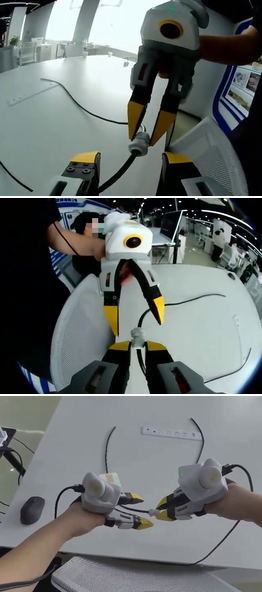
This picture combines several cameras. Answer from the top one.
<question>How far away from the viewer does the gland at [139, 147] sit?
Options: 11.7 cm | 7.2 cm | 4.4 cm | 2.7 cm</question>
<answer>11.7 cm</answer>
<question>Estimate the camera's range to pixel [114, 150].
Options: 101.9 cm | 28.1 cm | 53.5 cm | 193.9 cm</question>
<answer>28.1 cm</answer>
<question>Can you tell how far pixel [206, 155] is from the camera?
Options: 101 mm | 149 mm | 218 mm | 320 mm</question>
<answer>218 mm</answer>
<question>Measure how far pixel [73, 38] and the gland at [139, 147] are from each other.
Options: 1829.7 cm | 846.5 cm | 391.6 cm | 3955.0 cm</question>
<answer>391.6 cm</answer>
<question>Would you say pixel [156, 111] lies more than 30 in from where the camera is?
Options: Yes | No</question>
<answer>No</answer>
